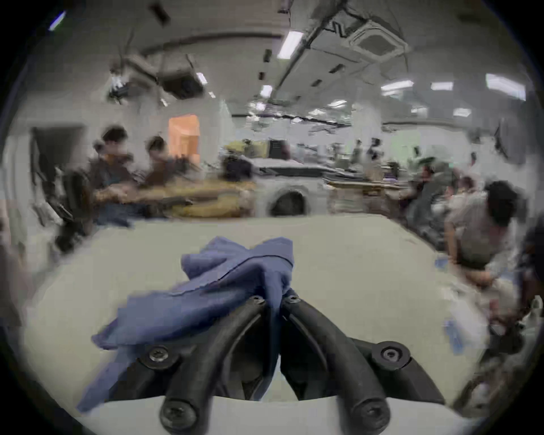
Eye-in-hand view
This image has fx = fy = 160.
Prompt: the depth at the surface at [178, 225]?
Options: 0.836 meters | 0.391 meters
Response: 0.836 meters

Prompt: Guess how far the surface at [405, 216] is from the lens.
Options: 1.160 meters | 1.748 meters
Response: 1.160 meters

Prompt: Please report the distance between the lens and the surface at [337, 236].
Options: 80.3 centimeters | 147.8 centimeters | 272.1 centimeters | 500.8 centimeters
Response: 80.3 centimeters

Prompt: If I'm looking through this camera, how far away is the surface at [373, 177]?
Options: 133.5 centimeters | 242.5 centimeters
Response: 133.5 centimeters

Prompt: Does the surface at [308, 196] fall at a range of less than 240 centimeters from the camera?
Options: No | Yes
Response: Yes

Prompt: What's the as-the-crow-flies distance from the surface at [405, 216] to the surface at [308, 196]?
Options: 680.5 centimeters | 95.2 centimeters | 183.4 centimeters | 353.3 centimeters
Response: 95.2 centimeters

